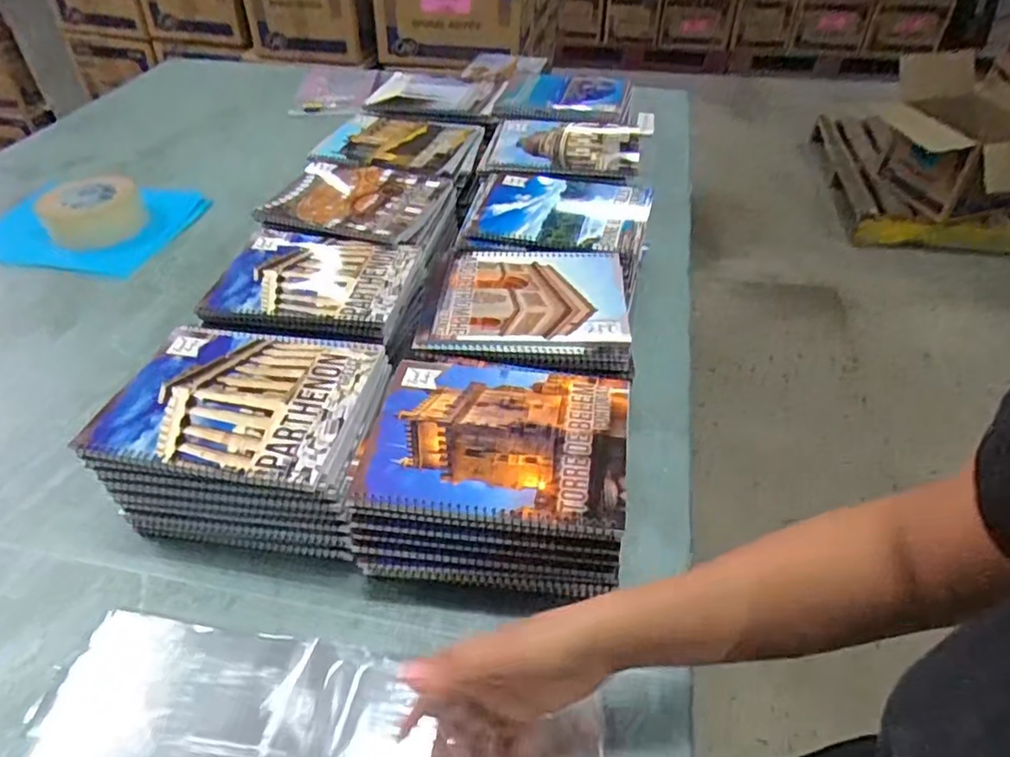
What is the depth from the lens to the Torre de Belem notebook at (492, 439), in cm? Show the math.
Edges: (360, 457), (625, 490)
Actual size across the line of sight ≈ 20.5 cm
Size in pixels = √((625 − 360)² + (490 − 457)²) = 267 px
Focal length ≈ 630 px
Distance from the camera = focal length × actual size ÷ size in pixels = 630 × 20.5 ÷ 267 = 48.4 cm
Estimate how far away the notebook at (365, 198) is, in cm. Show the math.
Edges: (254, 217), (452, 183)
Actual size across the line of sight ≈ 24.1 cm
Size in pixels = √((452 − 254)² + (217 − 183)²) = 201 px
Distance from the camera = focal length × actual size ÷ size in pixels = 630 × 24.1 ÷ 201 = 75.5 cm
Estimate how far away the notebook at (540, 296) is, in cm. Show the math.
Edges: (436, 305), (627, 305)
Actual size across the line of sight ≈ 18.6 cm
Size in pixels = 627 − 436 = 191 px
Distance from the camera = focal length × actual size ÷ size in pixels = 630 × 18.6 ÷ 191 = 61.4 cm
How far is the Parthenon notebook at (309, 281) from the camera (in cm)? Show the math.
Edges: (220, 275), (414, 296)
Actual size across the line of sight ≈ 20.2 cm
Size in pixels = √((414 − 220)² + (296 − 275)²) = 195 px
Distance from the camera = focal length × actual size ÷ size in pixels = 630 × 20.2 ÷ 195 = 65.3 cm
